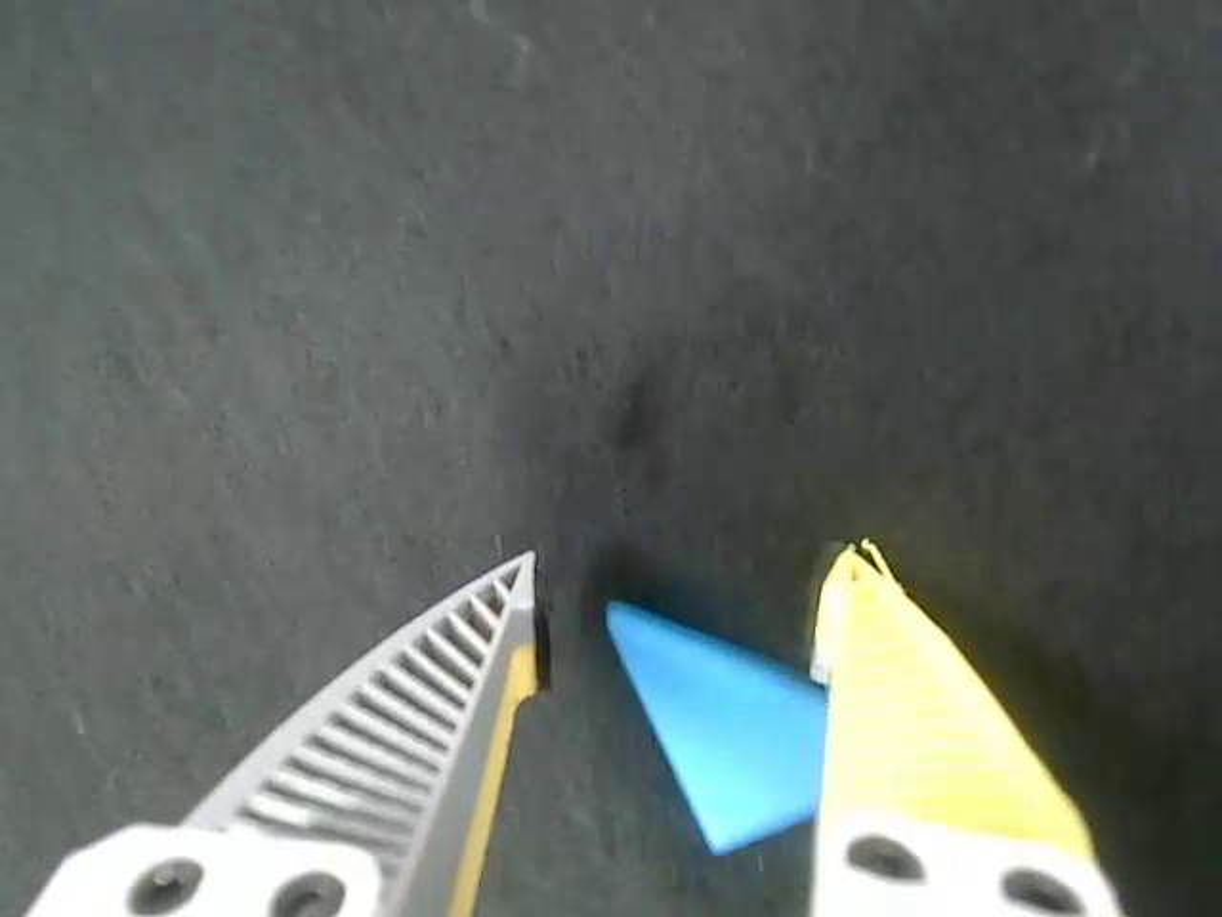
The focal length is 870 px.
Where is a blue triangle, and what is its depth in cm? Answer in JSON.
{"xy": [736, 726], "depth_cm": 11.2}
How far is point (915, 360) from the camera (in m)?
0.112
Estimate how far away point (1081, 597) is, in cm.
11.0
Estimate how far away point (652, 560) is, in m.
0.121
